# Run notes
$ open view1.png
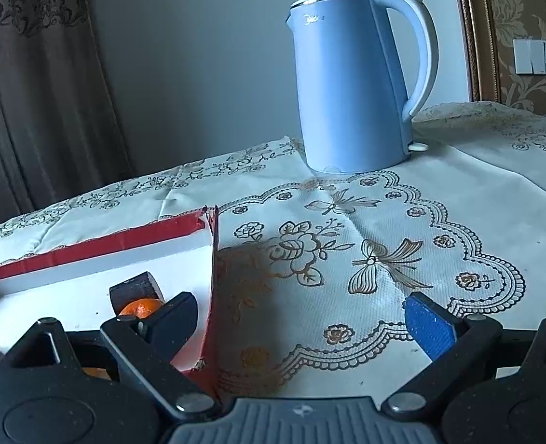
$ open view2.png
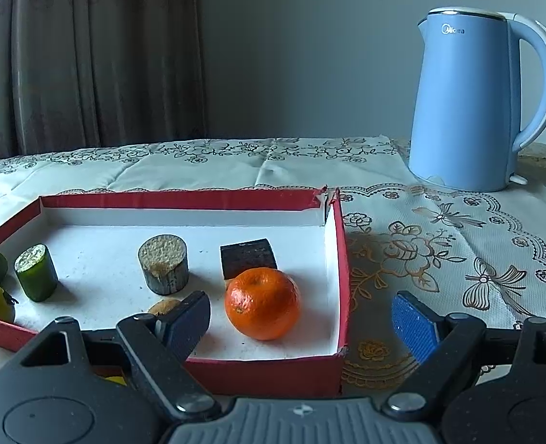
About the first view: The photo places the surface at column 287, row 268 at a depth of 28.6 cm.
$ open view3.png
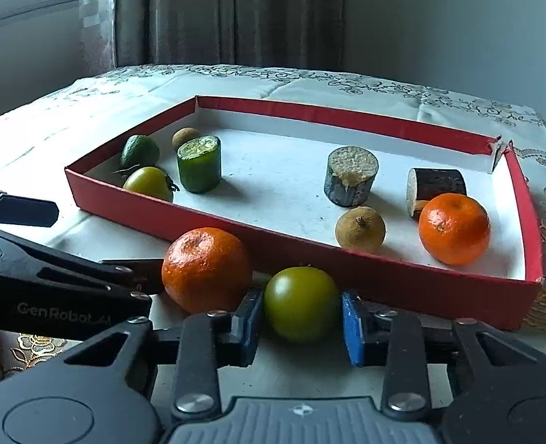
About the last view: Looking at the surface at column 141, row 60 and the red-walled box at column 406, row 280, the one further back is the surface at column 141, row 60.
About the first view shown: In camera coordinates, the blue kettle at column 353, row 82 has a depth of 40.0 cm.
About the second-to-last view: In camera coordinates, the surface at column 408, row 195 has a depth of 39.2 cm.
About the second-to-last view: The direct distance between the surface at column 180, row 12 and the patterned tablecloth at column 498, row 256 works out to 133.0 cm.
